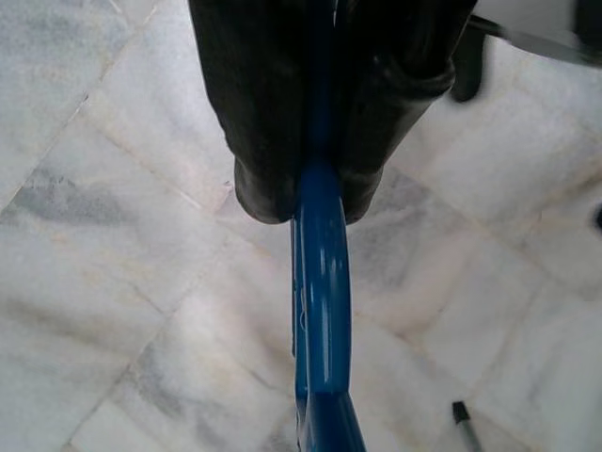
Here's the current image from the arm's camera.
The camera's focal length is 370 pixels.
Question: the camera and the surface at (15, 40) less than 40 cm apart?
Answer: no

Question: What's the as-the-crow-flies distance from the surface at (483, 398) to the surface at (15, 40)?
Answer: Roughly 104.3 cm in a straight line.

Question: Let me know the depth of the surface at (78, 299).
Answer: Around 66.5 cm.

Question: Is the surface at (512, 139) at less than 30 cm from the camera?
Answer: no

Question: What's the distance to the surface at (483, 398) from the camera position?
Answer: Approximately 71.4 cm.

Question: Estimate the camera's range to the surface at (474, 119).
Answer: It's roughly 64.2 cm from the lens.

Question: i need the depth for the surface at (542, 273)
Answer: About 68.7 cm.

